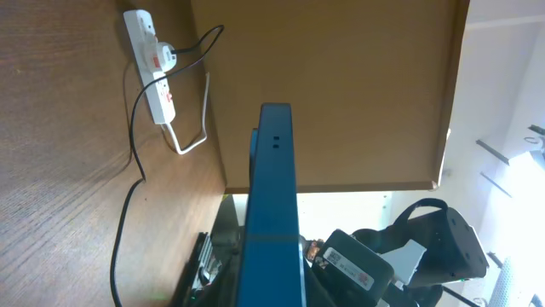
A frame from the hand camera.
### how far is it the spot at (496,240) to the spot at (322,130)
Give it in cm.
302.3 centimeters

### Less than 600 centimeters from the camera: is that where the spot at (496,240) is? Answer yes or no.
yes

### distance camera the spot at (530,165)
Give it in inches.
82.1 inches

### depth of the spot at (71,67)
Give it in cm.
34.9 centimeters

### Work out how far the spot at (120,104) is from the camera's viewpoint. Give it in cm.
44.5 centimeters

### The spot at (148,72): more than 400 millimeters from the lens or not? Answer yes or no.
yes

